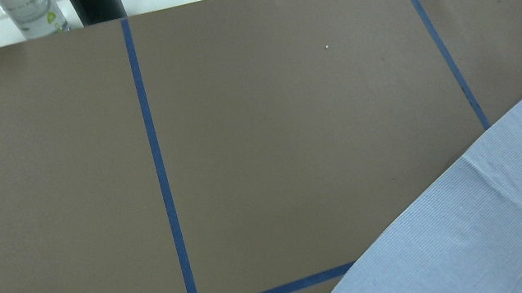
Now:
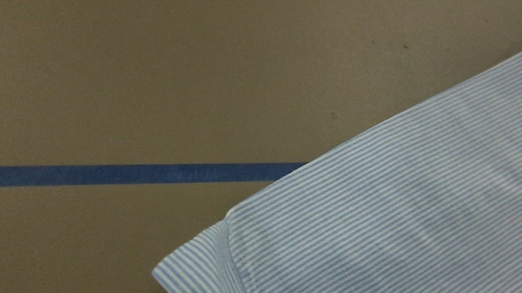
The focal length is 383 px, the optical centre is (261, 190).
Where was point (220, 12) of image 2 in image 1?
[298, 192]
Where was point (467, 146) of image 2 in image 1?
[435, 226]
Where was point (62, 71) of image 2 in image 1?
[241, 246]
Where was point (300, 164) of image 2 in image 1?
[358, 259]
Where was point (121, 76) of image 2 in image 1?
[266, 240]
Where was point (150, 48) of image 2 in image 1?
[273, 222]
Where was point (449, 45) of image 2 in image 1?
[414, 170]
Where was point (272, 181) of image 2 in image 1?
[348, 271]
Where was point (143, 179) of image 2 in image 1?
[293, 287]
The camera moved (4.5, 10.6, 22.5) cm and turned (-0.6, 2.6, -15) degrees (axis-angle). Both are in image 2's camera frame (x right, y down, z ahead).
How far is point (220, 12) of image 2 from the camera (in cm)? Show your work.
In image 1: (298, 192)
Lens distortion: small
Corrected for the turn = (298, 192) rotated by (0.6, -2.6, 15) degrees = (279, 195)
Shift in y = 195 - 12 = 183 px
Pixels from centre = 195 - 190 = 5 px
Depth = (focal length · move down - pixels from centre · move ahead) / shift = (383 · 10.6 - 5 · 22.5) / 183 = (4059.8 - 112.5) / 183 = 3947.3 / 183 = 21.6 cm
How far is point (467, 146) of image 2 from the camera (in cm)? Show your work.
In image 1: (435, 226)
Lens distortion: small
Corrected for the turn = (435, 226) rotated by (0.6, -2.6, 15) degrees = (400, 262)
Shift in y = 262 - 146 = 116 px
Pixels from centre = 262 - 190 = 72 px
Depth = (focal length · move down - pixels from centre · move ahead) / shift = (383 · 10.6 - 72 · 22.5) / 116 = (4059.8 - 1620) / 116 = 2439.8 / 116 = 21.0 cm
